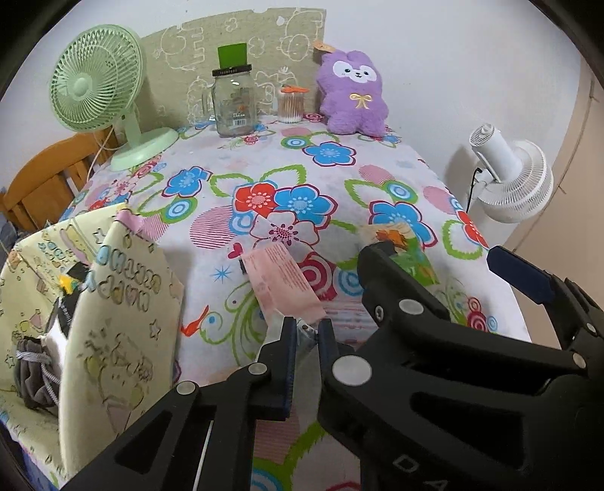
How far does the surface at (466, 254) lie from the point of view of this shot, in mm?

Estimated at 214 millimeters.

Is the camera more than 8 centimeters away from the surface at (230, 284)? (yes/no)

Yes

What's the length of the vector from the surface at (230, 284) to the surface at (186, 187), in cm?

Roughly 17.8 centimeters in a straight line.

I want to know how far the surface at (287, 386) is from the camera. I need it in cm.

The camera is 6.8 centimeters from the surface at (287, 386).

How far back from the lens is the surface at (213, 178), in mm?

Somewhere near 284 millimeters.

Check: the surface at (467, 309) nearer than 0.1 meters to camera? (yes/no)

No

